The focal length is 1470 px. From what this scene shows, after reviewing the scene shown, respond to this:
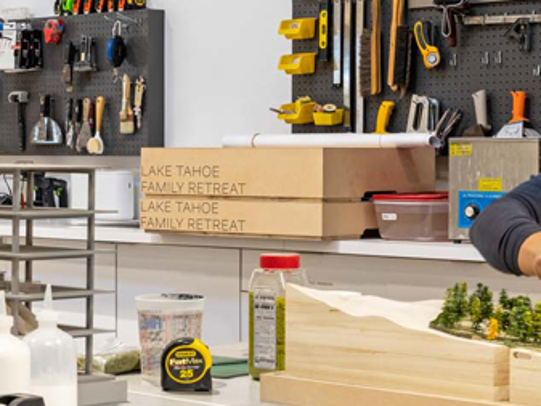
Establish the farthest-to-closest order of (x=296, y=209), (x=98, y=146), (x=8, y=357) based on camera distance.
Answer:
(x=98, y=146), (x=296, y=209), (x=8, y=357)

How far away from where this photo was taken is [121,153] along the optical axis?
5.86 m

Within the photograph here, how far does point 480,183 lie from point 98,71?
215 centimetres

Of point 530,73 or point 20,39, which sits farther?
point 20,39

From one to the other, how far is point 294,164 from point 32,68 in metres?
1.92

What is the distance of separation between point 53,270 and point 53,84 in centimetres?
162

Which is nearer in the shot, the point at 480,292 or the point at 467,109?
the point at 480,292

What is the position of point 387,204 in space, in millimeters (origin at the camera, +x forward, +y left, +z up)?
(4514, -361, -5)

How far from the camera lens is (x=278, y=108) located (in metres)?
5.32

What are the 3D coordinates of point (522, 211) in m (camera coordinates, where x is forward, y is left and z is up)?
(2.40, -0.42, -0.01)

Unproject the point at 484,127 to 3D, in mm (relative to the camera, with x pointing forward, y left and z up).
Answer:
(4585, -670, 237)

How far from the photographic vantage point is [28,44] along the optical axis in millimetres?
6048

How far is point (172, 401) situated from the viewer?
7.05 ft

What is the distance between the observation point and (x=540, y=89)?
14.8ft

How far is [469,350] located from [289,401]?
0.30 metres

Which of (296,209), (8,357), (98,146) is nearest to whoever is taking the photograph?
(8,357)

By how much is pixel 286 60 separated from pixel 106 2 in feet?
3.53

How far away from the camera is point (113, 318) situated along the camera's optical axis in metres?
5.26

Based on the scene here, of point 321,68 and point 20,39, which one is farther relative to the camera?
point 20,39

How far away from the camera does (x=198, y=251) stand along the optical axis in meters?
4.94

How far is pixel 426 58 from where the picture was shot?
476 cm

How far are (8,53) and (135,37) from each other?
62cm

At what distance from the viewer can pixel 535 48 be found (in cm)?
452
